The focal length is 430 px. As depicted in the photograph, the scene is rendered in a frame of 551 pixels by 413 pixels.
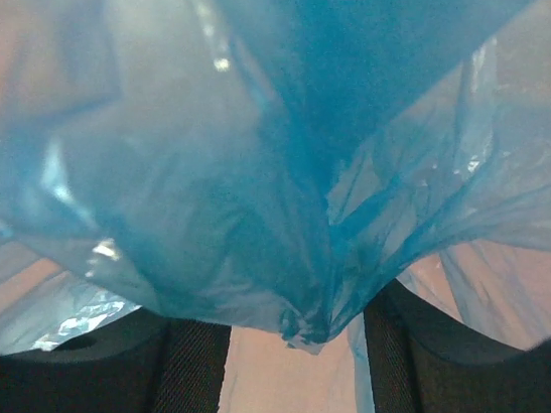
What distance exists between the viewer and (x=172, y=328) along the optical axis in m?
0.086

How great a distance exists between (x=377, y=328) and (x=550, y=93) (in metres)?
0.122

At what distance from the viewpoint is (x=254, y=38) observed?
5.81 inches

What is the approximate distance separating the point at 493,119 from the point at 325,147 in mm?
68

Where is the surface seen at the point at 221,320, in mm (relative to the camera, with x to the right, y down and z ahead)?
(-15, 32, 123)

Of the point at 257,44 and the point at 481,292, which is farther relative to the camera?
the point at 481,292

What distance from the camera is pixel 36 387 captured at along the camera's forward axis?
48 mm

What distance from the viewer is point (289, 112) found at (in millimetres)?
152

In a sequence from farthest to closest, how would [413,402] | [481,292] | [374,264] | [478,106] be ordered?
[481,292] → [478,106] → [374,264] → [413,402]

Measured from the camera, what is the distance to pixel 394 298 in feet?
0.326

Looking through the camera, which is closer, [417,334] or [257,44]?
[417,334]

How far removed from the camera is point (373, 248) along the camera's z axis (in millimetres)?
142

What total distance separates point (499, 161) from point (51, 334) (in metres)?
0.211

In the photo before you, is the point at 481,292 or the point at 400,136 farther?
the point at 481,292

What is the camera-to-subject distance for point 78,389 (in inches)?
2.05

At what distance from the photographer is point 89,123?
0.564ft

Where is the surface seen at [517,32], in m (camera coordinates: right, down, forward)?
(0.088, -0.063, 0.149)

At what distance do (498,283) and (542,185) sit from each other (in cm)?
5.2

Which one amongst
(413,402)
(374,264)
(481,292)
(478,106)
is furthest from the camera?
(481,292)

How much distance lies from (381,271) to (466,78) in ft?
0.264

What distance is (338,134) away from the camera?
0.503 ft

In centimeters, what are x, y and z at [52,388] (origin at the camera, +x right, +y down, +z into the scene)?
(-2.4, 2.0, 4.9)

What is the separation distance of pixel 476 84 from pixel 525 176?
1.78 inches
